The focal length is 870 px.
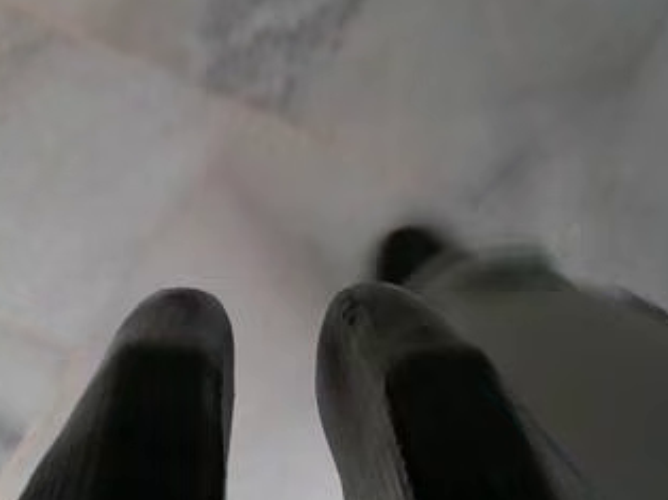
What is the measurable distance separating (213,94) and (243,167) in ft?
0.199

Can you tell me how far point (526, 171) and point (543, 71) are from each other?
0.248 feet

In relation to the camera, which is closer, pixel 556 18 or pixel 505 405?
pixel 505 405

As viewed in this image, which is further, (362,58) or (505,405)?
(362,58)

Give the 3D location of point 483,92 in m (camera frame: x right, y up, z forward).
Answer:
(0.110, 0.119, 0.673)

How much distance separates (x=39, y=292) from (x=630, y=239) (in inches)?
17.95

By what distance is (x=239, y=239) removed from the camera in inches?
26.37

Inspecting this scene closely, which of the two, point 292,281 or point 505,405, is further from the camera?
point 292,281

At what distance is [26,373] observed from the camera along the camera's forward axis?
0.670 m

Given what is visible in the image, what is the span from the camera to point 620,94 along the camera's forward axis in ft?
2.222

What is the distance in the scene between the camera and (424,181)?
26.50 inches

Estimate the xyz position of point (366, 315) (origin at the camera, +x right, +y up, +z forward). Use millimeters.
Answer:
(3, -7, 97)

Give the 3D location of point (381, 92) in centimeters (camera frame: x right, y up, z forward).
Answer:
(3.4, 12.0, 66.9)

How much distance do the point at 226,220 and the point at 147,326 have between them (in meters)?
0.595

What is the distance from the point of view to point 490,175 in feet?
2.214

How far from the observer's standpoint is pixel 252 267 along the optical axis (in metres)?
0.671

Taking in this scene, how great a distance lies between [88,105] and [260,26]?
148 mm

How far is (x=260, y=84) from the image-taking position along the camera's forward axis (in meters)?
0.666

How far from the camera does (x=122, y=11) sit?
66.0cm

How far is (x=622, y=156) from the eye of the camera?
67.9 cm

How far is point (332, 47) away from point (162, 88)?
13.4 cm
